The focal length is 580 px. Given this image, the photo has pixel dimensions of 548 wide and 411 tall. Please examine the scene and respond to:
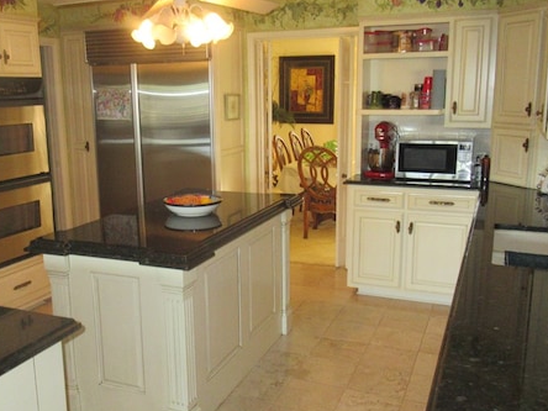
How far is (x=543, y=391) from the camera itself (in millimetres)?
1267

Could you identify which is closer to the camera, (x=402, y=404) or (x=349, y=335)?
(x=402, y=404)

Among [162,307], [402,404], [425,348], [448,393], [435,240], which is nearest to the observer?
[448,393]

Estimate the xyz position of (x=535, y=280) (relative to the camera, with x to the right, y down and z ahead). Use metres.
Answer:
(0.90, 0.26, 2.06)

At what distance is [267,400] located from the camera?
118 inches

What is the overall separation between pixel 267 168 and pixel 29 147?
2253 mm

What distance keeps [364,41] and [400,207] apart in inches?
52.3

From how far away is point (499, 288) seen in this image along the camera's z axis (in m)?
1.99

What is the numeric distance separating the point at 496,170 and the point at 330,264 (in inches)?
68.5

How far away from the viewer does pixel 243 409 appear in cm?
291

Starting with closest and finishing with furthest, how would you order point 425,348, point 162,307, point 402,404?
point 162,307
point 402,404
point 425,348

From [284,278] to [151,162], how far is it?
6.53ft

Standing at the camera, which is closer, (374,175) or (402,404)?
(402,404)

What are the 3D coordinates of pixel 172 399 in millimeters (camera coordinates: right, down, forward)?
(-460, 874, 2582)

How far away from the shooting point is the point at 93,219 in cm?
547

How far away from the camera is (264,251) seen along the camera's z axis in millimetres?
3363

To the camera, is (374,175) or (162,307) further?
(374,175)

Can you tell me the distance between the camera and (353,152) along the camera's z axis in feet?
16.3

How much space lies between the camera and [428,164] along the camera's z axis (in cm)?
448

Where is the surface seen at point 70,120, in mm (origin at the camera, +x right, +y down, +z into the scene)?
(-1917, -804, 5361)

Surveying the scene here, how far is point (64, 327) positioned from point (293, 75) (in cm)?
651

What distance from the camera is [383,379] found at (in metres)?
3.25

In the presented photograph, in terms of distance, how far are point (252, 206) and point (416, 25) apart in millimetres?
2230
